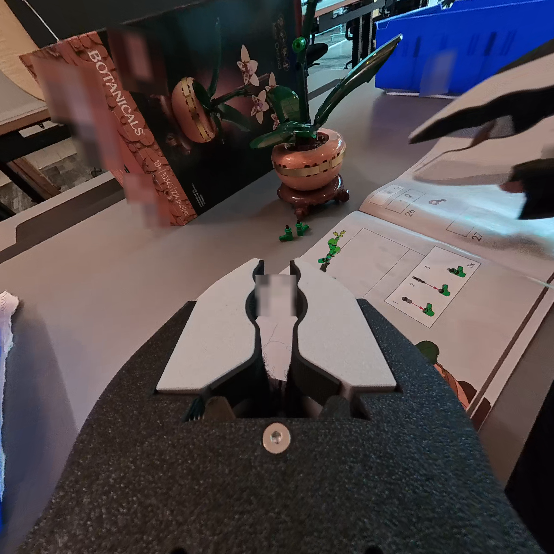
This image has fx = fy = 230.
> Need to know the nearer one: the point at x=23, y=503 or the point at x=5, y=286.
The point at x=23, y=503
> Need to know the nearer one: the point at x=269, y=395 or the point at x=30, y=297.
The point at x=269, y=395
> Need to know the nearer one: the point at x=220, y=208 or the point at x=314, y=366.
The point at x=314, y=366
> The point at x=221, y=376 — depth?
6.6 cm
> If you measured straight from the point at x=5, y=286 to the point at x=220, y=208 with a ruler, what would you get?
31.2 cm
